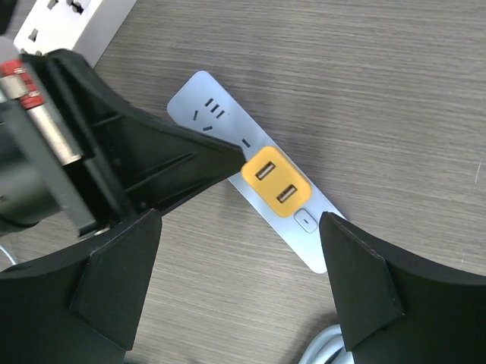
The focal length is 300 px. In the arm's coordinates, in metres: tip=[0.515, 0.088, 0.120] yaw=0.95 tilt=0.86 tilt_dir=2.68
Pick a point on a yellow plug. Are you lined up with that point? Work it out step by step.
Yellow plug: pixel (269, 172)
Spot straight below the gripper: (257, 202)
Gap right in the image ≈ 0.012 m
Gap up in the image ≈ 0.022 m
Image right, in the arm's axes = (cos(yaw), sin(yaw)) = (cos(0.95), sin(0.95)) = (0.582, 0.813)
Image up, in the arm's axes = (-sin(yaw), cos(yaw)) = (-0.813, 0.582)
Move = gap right × image right + gap up × image up = 0.012 × (0.582, 0.813) + 0.022 × (-0.813, 0.582) = (-0.011, 0.023) m
New position = tip + move = (0.515, 0.088) + (-0.011, 0.023) = (0.504, 0.111) m
Distance to move = √((-0.011)² + 0.023²) = 0.025 m
Lined up (within 0.02 m)? 0.025 ≥ 0.02, so no
